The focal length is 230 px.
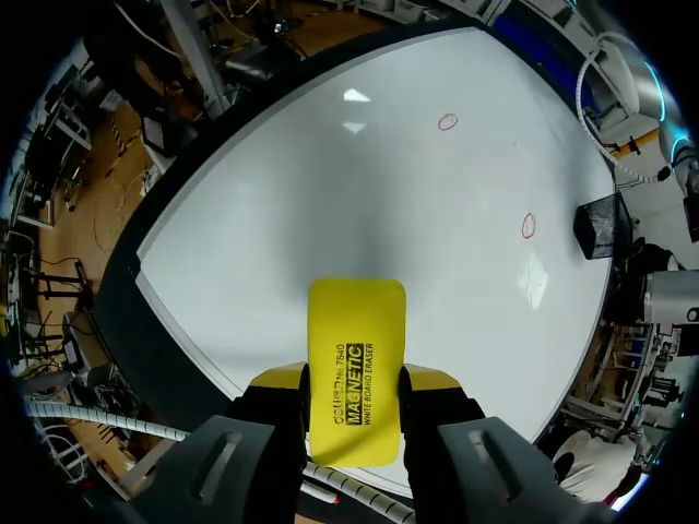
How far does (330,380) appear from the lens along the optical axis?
93 mm

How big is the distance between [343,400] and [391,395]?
2.2cm

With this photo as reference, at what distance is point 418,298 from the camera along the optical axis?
19.9 centimetres

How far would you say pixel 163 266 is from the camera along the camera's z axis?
0.17m

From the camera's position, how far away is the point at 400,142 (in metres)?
0.21

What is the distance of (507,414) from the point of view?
20.0 centimetres

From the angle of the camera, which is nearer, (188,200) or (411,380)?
(411,380)

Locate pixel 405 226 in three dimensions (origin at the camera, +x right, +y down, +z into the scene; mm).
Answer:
(46, -37, 203)

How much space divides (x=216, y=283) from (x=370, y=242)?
144 mm

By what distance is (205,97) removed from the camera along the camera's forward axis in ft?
2.05

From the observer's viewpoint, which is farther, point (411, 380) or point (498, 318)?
point (498, 318)

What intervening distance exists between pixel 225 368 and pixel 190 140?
0.88m

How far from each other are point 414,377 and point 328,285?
0.181ft

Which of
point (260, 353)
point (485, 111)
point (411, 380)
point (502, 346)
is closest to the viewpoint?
point (411, 380)

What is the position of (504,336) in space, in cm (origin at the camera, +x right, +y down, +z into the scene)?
(16.3, 7.6, 20.6)

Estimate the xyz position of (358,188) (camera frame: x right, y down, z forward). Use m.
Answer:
(0.003, -0.072, 0.201)

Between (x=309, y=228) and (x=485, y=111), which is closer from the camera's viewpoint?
(x=309, y=228)

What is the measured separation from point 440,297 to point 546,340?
0.19 meters

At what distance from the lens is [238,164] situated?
0.628ft

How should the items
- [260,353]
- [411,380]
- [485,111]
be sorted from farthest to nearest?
[485,111] > [260,353] > [411,380]

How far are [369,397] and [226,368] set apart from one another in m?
0.15

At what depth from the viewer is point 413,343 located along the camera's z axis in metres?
0.20

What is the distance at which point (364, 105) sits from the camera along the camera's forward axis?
21.1cm
